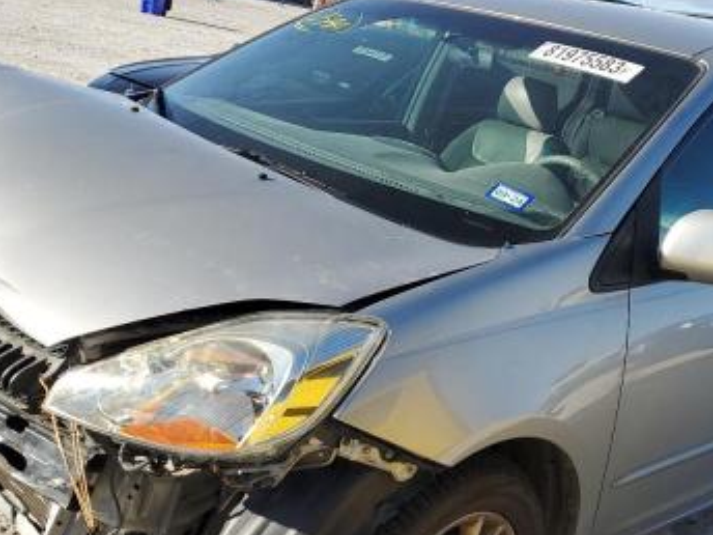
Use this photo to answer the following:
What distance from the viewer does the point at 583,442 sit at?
2701 millimetres

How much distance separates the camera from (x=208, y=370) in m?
2.14

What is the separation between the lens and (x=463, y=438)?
7.63ft

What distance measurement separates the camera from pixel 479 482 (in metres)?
2.47

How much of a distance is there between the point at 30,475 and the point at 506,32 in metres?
2.10

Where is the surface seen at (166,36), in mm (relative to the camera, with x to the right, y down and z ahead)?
(-3805, -4649, 22122)

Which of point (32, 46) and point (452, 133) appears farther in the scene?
point (32, 46)

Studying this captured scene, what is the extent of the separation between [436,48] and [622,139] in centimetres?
87

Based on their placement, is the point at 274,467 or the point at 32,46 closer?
the point at 274,467

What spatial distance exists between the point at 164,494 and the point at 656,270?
1433mm

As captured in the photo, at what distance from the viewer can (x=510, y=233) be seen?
2.70 metres

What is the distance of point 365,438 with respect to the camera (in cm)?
217

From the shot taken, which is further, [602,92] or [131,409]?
[602,92]

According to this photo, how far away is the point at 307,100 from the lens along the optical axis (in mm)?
3536

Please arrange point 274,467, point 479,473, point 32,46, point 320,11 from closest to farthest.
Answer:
point 274,467 → point 479,473 → point 320,11 → point 32,46

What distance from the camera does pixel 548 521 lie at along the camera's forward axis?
112 inches

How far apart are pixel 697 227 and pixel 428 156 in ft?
2.74

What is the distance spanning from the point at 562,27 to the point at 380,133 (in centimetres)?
71

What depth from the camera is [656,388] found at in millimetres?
2912

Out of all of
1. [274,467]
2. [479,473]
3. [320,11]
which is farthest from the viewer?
[320,11]

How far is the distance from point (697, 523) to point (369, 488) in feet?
8.20

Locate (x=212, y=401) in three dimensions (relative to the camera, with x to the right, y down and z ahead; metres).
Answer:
(-0.28, 0.26, 2.10)

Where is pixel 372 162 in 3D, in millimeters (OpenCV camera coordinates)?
(46, -297, 3074)
